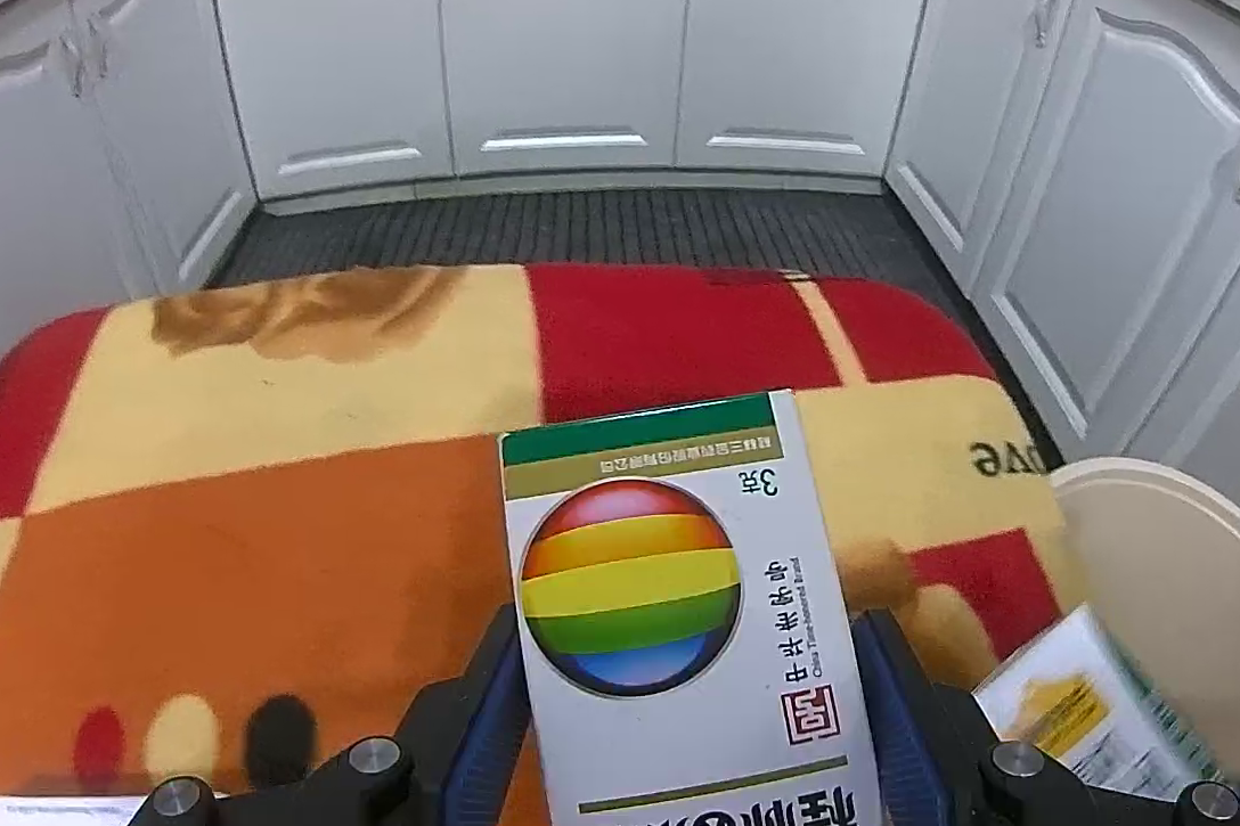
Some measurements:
[request] Quick one: depth of the rainbow box near (701,721)? (in inches)
[reply] 4 in
[request] Determine whether the rainbow logo near (631,588) or the cream trash bin near (1194,594) is closer to the camera.
[reply] the rainbow logo
